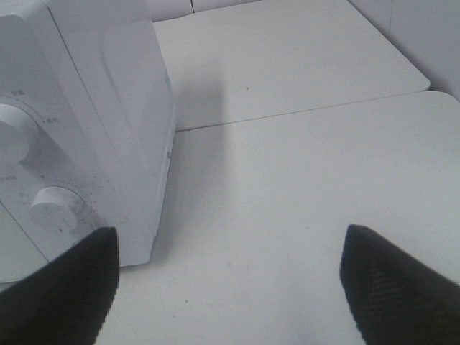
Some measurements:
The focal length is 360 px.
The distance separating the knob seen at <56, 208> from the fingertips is 20.4 centimetres.
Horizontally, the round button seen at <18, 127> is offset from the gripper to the left.
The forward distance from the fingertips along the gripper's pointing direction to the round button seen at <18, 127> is 12.7 centimetres.
